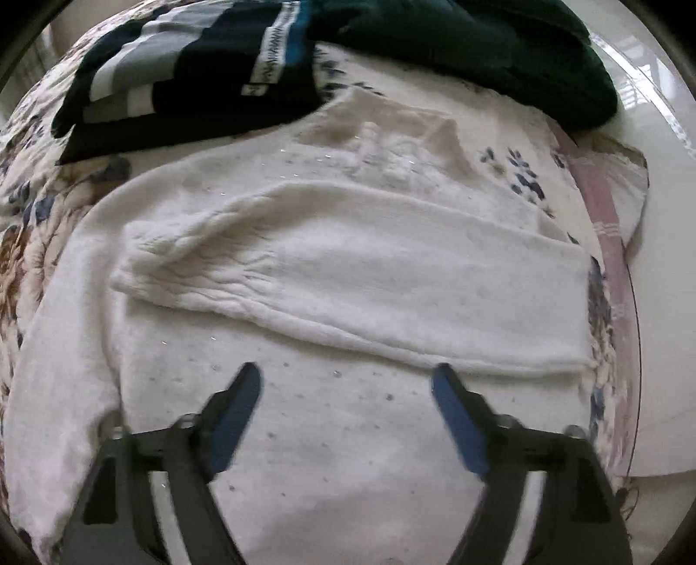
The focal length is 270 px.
How far away does the white sweater at (348,270) sit from the point where this was shot? Report lengths in inches.

7.0

How far is the surface at (332,280) from me, looking through this camera? Report lengths in inches.

6.9

farther from camera: the surface at (413,268) or the surface at (415,147)?

surface at (415,147)

In this photo, does the surface at (264,163) lie less than 16 in from the point the shot was taken from? True or false?

true

how far away is the surface at (272,486) from the camera in this shot
Report lengths in inches.

5.3

What is the distance between the surface at (417,353) and the white sweater at (348,270), measured point to point? Report lengths in inches.

2.9

From the camera, how far is the surface at (365,314)? Report lengths in inches.

6.8

Taking 3.8 in as the threshold, is the surface at (417,353) beyond it from the camera? True or false?

true

